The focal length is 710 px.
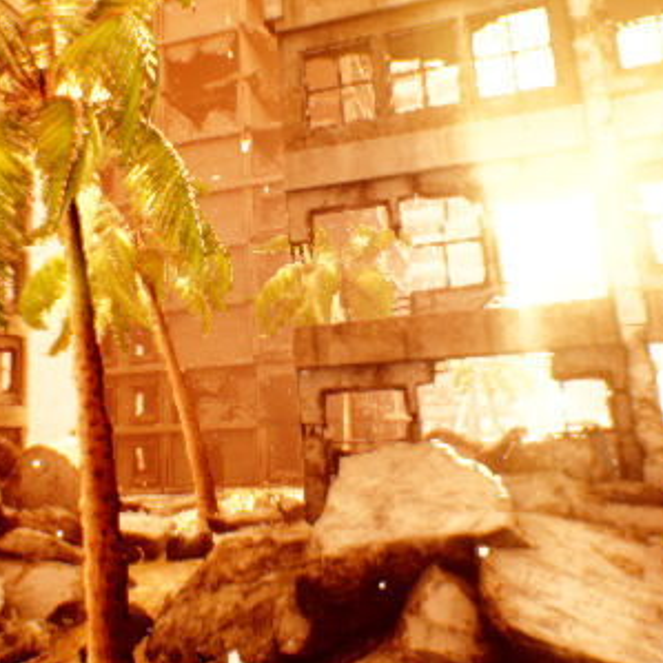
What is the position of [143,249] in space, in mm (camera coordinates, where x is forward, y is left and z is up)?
(20820, 5765, 2553)

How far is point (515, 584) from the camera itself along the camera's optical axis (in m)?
7.27

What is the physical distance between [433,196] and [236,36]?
103ft

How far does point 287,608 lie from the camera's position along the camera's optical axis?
8003 mm

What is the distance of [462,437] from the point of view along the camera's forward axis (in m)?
19.3

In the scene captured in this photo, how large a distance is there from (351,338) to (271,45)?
108ft

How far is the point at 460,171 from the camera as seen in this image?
11383 millimetres

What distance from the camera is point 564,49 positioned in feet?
36.9

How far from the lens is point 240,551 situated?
34.1 feet

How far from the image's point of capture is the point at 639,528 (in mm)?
9526

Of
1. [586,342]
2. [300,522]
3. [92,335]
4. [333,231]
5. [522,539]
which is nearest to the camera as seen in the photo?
[92,335]

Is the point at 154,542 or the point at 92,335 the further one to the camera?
the point at 154,542

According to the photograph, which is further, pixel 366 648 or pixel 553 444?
pixel 553 444

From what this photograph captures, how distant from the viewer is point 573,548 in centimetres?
832

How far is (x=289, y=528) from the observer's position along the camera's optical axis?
50.3 feet

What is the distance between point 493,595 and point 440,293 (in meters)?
5.25

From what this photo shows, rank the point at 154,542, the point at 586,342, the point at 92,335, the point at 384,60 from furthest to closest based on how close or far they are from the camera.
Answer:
1. the point at 154,542
2. the point at 384,60
3. the point at 586,342
4. the point at 92,335

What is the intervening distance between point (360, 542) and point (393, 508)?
2.76 ft

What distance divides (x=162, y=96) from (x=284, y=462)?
2172cm

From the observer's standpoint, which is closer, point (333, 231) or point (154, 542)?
point (154, 542)

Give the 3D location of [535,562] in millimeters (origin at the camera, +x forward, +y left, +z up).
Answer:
(7825, -2051, -2323)

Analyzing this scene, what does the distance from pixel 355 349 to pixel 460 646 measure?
5108mm

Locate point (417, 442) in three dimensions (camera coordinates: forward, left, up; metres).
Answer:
(10.60, -1.18, -1.53)
